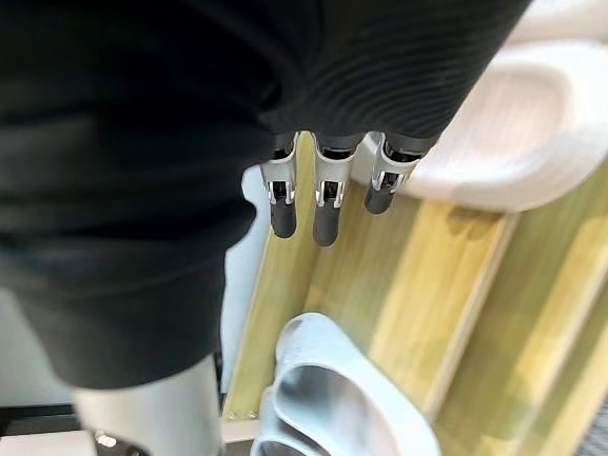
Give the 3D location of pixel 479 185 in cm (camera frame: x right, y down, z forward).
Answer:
(11.2, -2.7, 20.4)

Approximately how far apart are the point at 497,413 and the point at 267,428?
10.21 inches

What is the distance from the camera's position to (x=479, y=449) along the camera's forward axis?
35.7cm

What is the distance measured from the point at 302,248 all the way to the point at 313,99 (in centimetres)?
36.8

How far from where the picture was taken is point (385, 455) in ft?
0.81

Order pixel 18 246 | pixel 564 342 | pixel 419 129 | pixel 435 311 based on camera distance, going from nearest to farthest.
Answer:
pixel 18 246 → pixel 419 129 → pixel 435 311 → pixel 564 342

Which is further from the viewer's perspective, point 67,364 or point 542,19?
point 542,19

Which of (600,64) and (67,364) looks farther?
(600,64)

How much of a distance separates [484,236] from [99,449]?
240mm

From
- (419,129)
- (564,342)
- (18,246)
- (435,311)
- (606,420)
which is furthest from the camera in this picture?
(606,420)

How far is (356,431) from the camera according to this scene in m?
0.28

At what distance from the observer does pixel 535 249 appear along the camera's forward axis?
13.21 inches

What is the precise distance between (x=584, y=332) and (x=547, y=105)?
15.90 inches

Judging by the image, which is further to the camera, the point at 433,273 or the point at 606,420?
the point at 606,420

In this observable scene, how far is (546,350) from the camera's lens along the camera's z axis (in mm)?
321

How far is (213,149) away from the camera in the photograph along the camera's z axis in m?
0.05

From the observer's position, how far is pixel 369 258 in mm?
333

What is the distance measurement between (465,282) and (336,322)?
6.67 inches

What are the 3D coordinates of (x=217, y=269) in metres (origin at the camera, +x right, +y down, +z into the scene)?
(-0.017, 0.008, 0.061)

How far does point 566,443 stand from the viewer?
0.43 m

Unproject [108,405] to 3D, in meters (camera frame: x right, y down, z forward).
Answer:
(-0.035, 0.032, 0.055)

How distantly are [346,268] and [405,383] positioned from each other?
0.451 ft

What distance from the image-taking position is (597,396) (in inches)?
16.19
